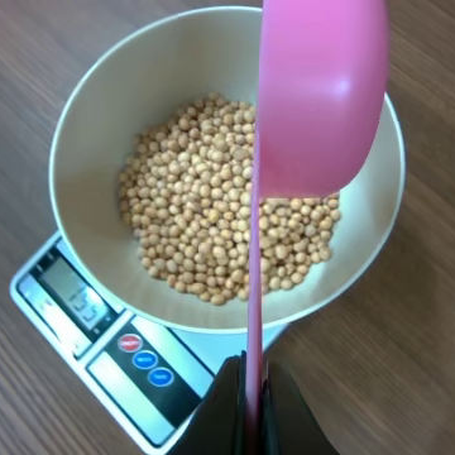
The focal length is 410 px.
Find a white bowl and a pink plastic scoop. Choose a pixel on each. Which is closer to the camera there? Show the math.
White bowl: at (187, 57), depth ≈ 23.6 cm
Pink plastic scoop: at (325, 36), depth ≈ 10.3 cm
Comparison: 10.3 < 23.6
Closer to the camera: pink plastic scoop
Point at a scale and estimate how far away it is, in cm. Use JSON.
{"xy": [145, 365], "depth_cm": 24.7}
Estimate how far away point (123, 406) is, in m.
0.245
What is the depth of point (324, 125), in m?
0.110
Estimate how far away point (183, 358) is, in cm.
24.6
